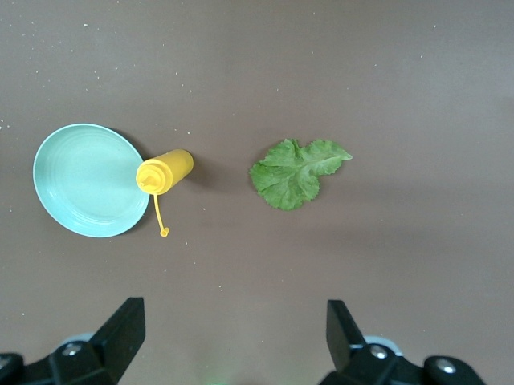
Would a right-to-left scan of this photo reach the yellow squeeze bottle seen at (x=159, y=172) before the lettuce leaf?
no
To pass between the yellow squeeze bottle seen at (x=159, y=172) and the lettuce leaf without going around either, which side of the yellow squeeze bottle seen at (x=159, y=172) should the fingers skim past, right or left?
right
